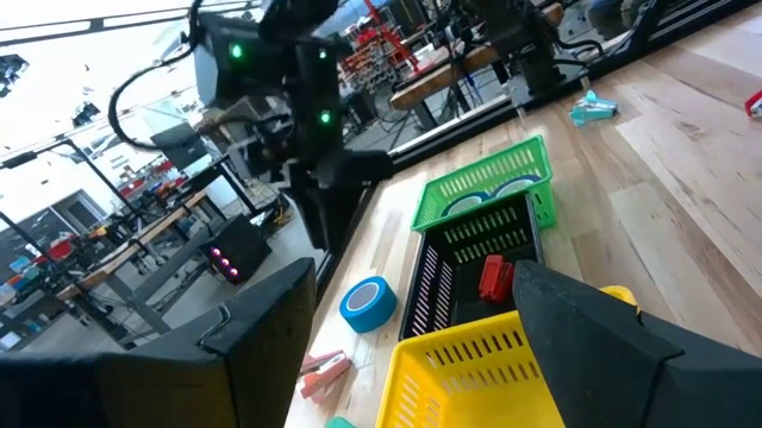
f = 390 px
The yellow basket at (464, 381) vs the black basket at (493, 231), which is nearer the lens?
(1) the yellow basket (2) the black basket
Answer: (1) the yellow basket
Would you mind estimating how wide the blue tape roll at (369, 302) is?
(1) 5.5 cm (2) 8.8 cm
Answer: (1) 5.5 cm
